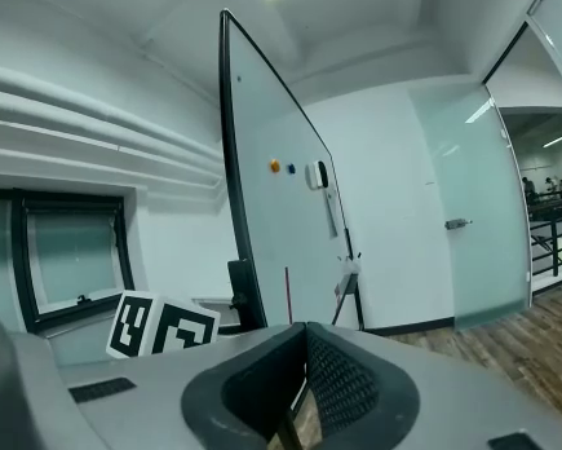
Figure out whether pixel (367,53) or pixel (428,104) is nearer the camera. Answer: Between pixel (367,53) and pixel (428,104), the nearer to the camera turns out to be pixel (428,104).
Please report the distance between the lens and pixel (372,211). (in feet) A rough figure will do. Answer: Along the camera's viewing axis, pixel (372,211) is 5 ft out.
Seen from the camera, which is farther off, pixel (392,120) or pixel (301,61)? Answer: In terms of distance to the camera, between pixel (392,120) and pixel (301,61) the larger belongs to pixel (301,61).
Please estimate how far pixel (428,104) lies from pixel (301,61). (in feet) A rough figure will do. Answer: Taking depth into account, pixel (428,104) and pixel (301,61) are 5 ft apart.
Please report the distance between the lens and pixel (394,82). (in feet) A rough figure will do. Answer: Pixel (394,82) appears at a camera distance of 5 ft.
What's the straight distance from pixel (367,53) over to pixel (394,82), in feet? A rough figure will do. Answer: Pixel (367,53) and pixel (394,82) sit about 2 ft from each other.
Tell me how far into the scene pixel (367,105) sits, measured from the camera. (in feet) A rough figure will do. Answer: The depth of pixel (367,105) is 5 ft.
